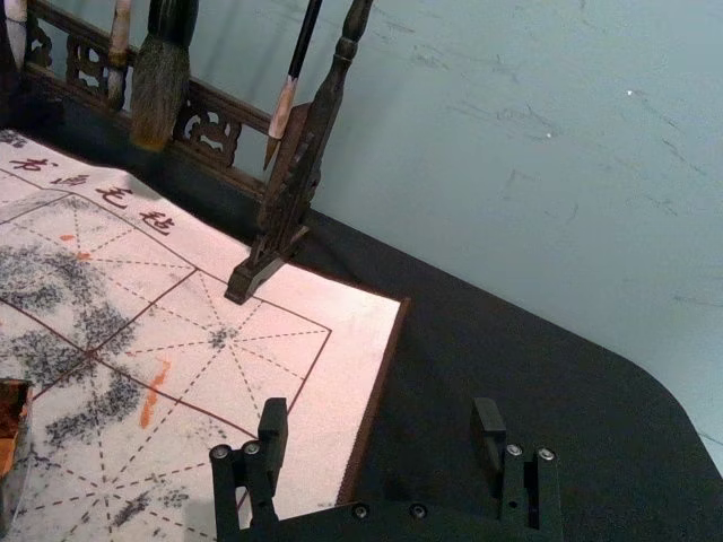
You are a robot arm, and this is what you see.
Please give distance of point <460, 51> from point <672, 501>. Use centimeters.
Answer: Best guess: 36.0 cm.
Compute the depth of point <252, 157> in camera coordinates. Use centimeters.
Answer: Depth: 42.0 cm.
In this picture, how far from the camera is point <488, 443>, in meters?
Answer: The depth is 0.145 m.
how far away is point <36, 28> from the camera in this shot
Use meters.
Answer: Somewhere near 0.336 m.
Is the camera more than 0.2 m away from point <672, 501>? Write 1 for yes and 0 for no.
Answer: 1
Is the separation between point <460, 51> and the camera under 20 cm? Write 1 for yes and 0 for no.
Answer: 0
